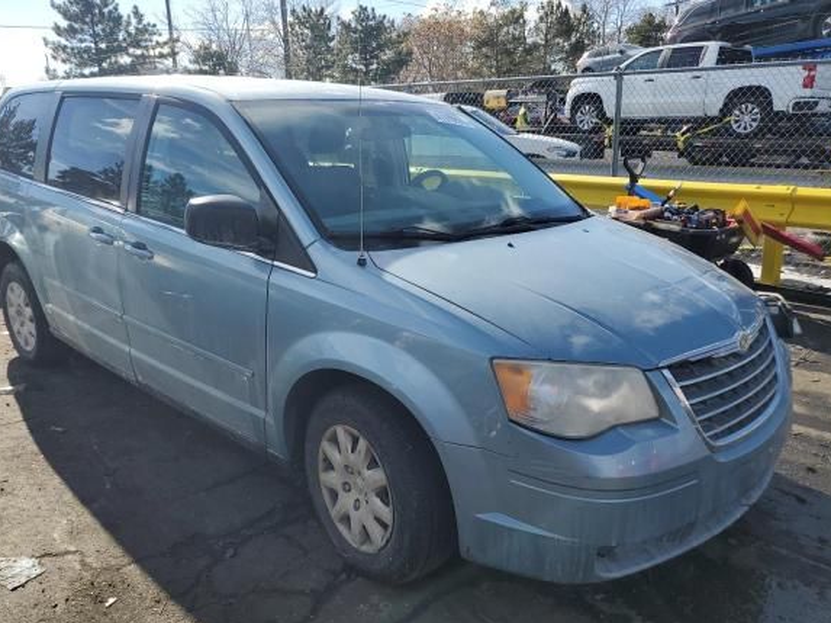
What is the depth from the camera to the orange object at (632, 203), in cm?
589.1
